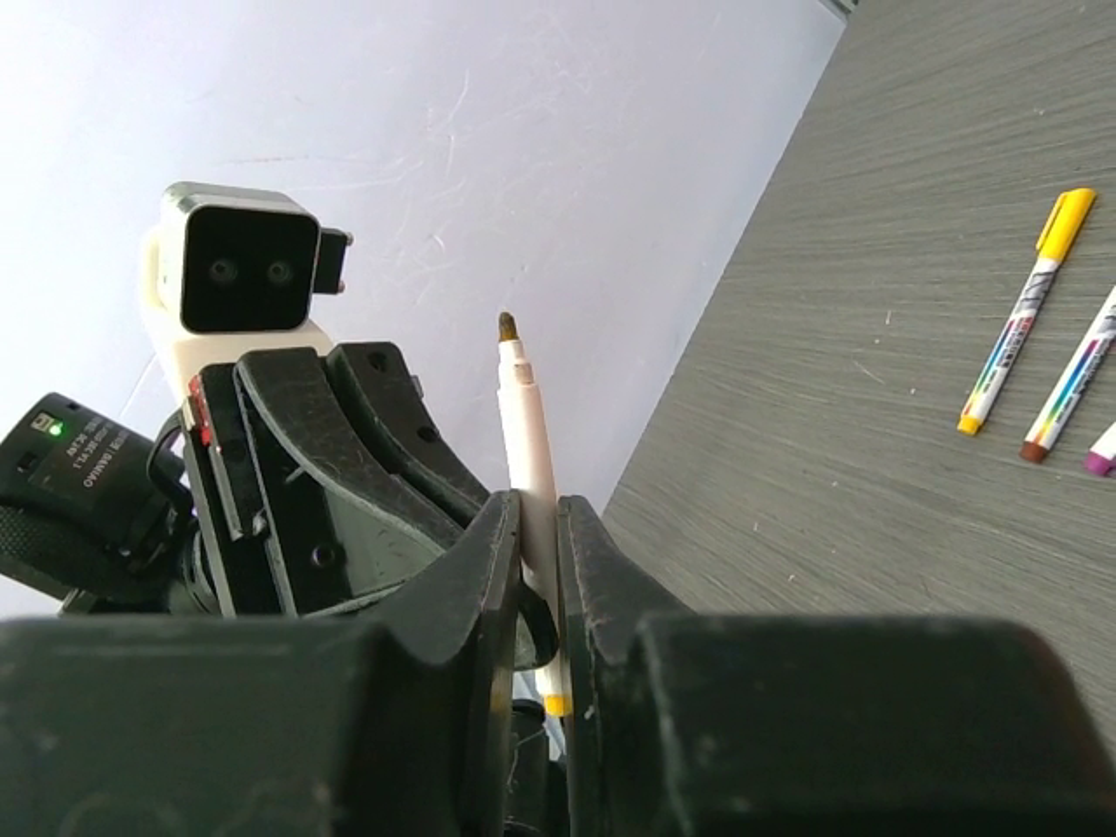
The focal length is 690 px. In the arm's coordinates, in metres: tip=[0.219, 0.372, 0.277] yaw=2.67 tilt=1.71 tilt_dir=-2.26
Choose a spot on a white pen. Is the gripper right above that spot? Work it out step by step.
White pen: pixel (520, 400)
Spot straight below the gripper: (538, 508)
Offset right in the picture ≈ 0.016 m, after correcting for the viewing angle (in raw pixels, the point is left of the landing spot)
Offset up in the picture ≈ 0.011 m
Picture right, in the arm's axes = (cos(yaw), sin(yaw)) = (cos(2.67), sin(2.67)) = (-0.891, 0.454)
Picture up, in the arm's axes = (-sin(yaw), cos(yaw)) = (-0.454, -0.891)
Move = offset right * picture right + offset up * picture up = 0.016 * (-0.891, 0.454) + 0.011 * (-0.454, -0.891) = (-0.019, -0.003) m
New position = tip + move = (0.219, 0.372) + (-0.019, -0.003) = (0.200, 0.369) m
Distance to move = sqrt((-0.019)^2 + (-0.003)^2) = 0.019 m
Lined up (within 0.02 m)? 0.019 < 0.02, so yes
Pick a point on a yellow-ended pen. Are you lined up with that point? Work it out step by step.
Yellow-ended pen: pixel (1071, 208)
Spot straight below the gripper: (538, 508)
Offset right in the picture ≈ 0.138 m
Offset up in the picture ≈ 0.243 m
Picture right, in the arm's axes = (cos(yaw), sin(yaw)) = (cos(2.67), sin(2.67)) = (-0.891, 0.454)
Picture up, in the arm's axes = (-sin(yaw), cos(yaw)) = (-0.454, -0.891)
Move = offset right * picture right + offset up * picture up = 0.138 * (-0.891, 0.454) + 0.243 * (-0.454, -0.891) = (-0.233, -0.154) m
New position = tip + move = (0.219, 0.372) + (-0.233, -0.154) = (-0.014, 0.218) m
Distance to move = sqrt((-0.233)^2 + (-0.154)^2) = 0.279 m
Lined up (within 0.02 m)? 0.279 >= 0.02, so no
